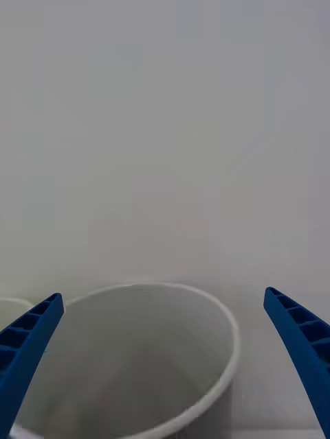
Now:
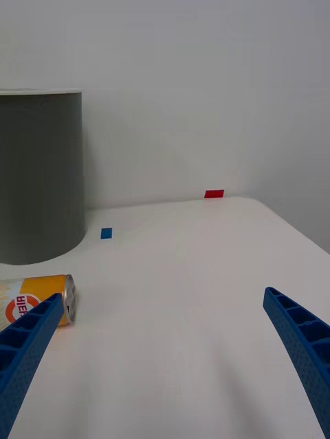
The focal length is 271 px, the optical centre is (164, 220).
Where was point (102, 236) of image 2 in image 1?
out of view
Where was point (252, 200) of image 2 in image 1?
out of view
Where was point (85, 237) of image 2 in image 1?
out of view
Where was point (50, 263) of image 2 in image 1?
out of view
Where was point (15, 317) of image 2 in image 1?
out of view
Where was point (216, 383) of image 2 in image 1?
out of view
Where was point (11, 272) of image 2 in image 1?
out of view
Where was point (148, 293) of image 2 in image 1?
out of view
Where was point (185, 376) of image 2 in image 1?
out of view
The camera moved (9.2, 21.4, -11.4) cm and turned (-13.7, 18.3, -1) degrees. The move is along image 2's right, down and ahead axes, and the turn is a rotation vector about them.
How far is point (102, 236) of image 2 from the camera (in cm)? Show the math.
In image 1: out of view, so can't triangulate
Depth by eye ≈ 46.2 cm
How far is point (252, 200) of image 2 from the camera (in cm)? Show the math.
In image 1: out of view, so can't triangulate
Depth by eye ≈ 60.0 cm
